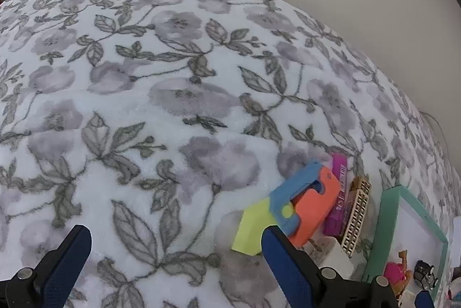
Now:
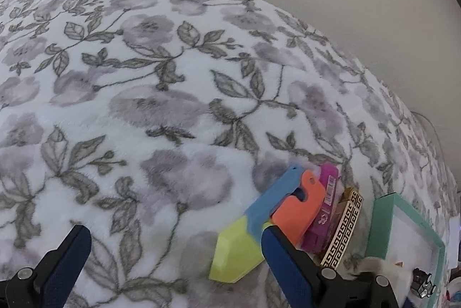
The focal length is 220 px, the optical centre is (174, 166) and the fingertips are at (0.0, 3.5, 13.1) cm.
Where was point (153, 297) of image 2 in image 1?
[189, 270]
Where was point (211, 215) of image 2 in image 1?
[241, 196]
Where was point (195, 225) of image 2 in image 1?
[228, 204]
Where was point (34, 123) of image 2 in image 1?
[72, 109]
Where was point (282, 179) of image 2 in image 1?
[302, 170]
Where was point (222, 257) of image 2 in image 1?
[248, 234]
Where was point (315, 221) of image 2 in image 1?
[333, 209]
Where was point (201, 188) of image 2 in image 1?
[232, 172]
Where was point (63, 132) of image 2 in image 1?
[103, 118]
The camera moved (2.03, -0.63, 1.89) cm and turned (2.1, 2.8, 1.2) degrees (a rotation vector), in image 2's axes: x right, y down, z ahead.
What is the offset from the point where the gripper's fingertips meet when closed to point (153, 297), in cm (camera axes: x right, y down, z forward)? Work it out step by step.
In image 1: (189, 270)
Lens distortion: too large to triangulate
Depth ≈ 13.6 cm
Right of the camera ≈ -1.5 cm
Down from the camera ≈ 9.3 cm
From the fingertips = (right, down, depth) − fingertips = (-1.5, 9.3, 13.6) − (0.0, 3.5, 13.1) = (-1.5, 5.8, 0.5) cm
Would closing now pinch that exact spot? no
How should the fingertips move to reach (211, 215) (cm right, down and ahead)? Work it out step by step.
In image 1: (241, 196)
Lens distortion: too large to triangulate
Depth ≈ 15.8 cm
Right of the camera = (x − centre x) × depth / focal length = (211 − 174) × 15.8 / 220 = 2.7 cm
Down from the camera = (y − centre y) × depth / focal length = (215 − 166) × 15.8 / 220 = 3.5 cm
From the fingertips = (right, down, depth) − fingertips = (2.7, 3.5, 15.8) − (0.0, 3.5, 13.1) = (2.7, 0.0, 2.7) cm
Would closing now pinch that exact spot? no
